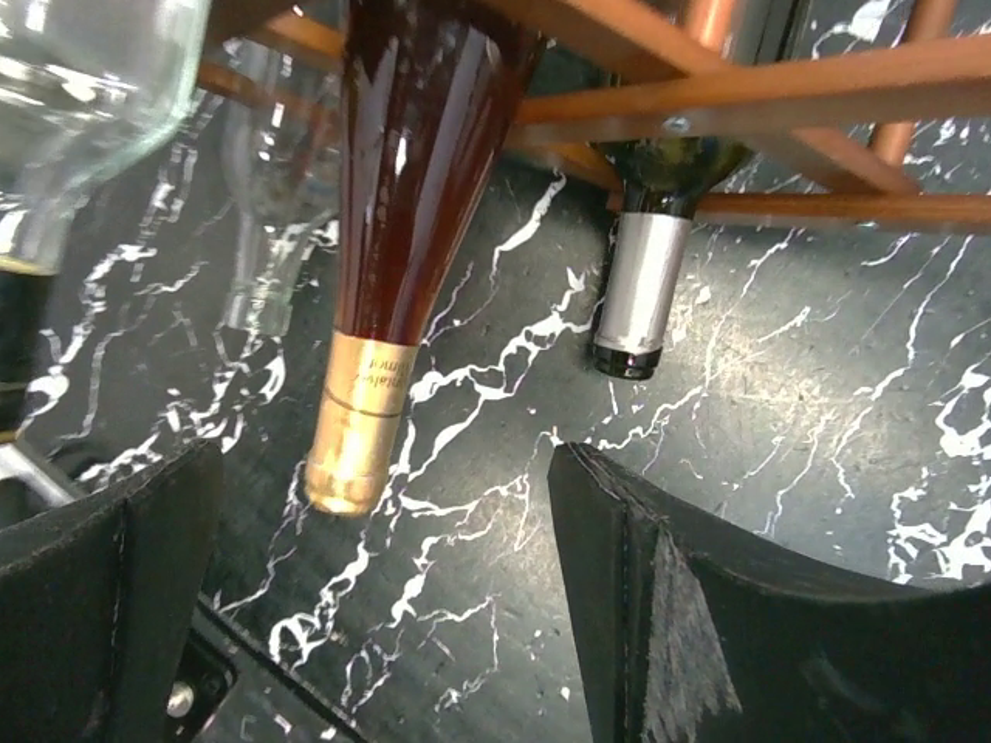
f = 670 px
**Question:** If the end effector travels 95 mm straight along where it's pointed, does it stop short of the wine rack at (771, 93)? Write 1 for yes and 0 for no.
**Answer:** 0

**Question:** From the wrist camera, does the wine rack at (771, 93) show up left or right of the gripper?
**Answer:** right

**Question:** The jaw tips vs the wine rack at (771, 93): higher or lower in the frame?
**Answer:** lower

